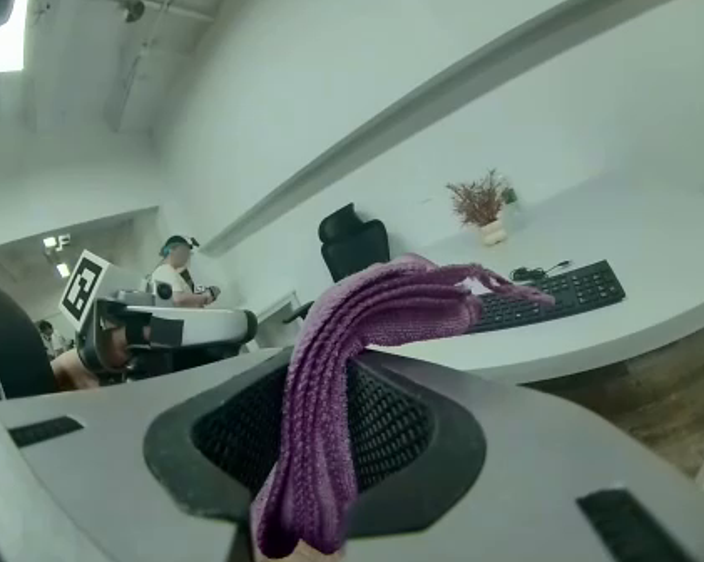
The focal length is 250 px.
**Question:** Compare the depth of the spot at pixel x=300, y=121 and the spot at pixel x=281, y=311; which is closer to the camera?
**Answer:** The spot at pixel x=300, y=121

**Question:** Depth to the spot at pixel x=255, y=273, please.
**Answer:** 2.28 m

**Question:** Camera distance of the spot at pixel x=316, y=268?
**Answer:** 1.87 m

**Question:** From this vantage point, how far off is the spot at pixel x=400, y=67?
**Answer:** 0.90 m

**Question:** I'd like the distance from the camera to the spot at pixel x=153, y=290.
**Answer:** 0.21 m

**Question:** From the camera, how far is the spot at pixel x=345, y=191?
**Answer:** 1.48 m

